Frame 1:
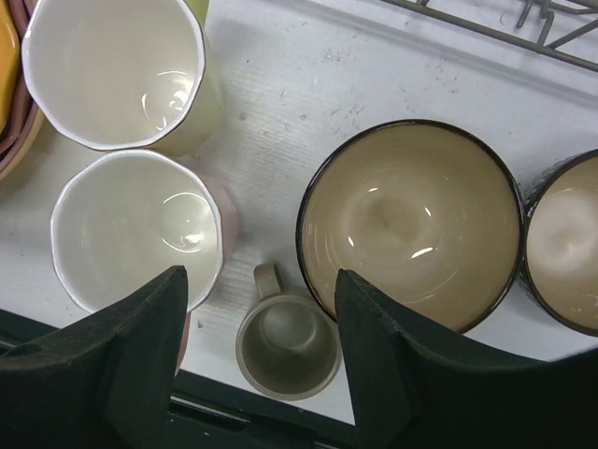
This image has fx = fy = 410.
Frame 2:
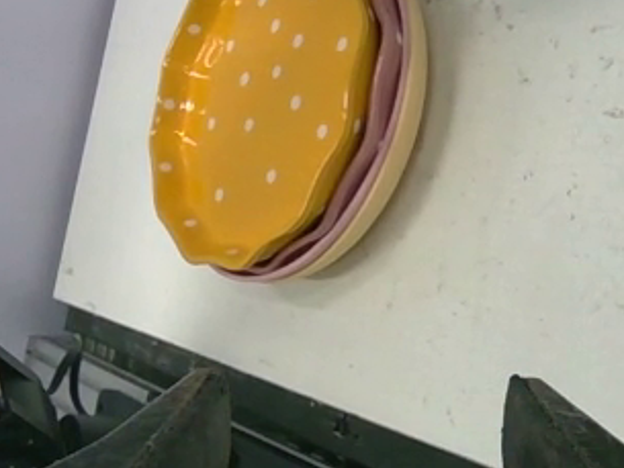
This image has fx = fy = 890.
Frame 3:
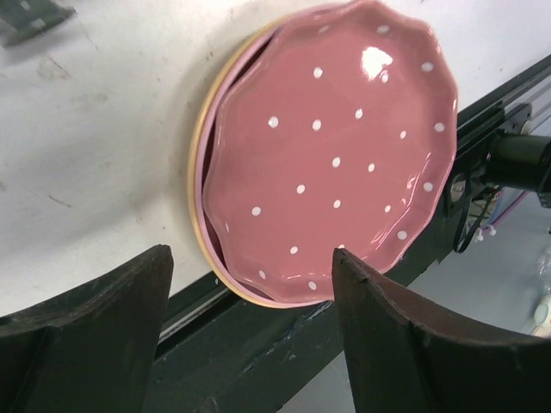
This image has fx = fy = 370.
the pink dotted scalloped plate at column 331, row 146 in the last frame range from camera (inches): 9.7
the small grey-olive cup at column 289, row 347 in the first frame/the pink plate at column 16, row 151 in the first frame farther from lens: small grey-olive cup
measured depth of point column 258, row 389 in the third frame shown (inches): 12.3
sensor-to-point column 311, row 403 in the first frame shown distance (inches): 12.2
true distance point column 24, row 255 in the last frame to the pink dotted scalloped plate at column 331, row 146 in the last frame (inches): 7.3
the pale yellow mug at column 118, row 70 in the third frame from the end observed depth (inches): 8.2
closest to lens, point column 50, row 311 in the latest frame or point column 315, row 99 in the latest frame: point column 50, row 311 in the latest frame
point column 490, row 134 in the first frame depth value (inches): 11.7
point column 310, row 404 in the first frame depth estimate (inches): 12.2
